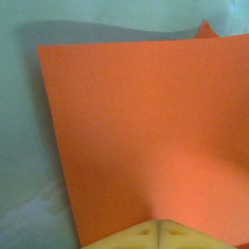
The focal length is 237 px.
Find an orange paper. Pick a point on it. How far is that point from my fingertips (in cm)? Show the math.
Where the fingertips would meet: pixel (158, 217), depth ≈ 9.5 cm
Orange paper: pixel (156, 132), depth ≈ 8.1 cm
Ahead = object depth − fingertip depth = 8.1 − 9.5 = -1.4 cm
Right of the fingertips ≈ -0.1 cm
Down from the fingertips ≈ -3.4 cm
Straight-line distance = √(ahead² + right² + down²) = √((-1.4)² + (-0.1)² + (-3.4)²) = 3.7 cm
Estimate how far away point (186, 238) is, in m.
0.074
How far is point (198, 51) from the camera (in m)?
0.087
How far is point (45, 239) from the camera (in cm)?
6.3
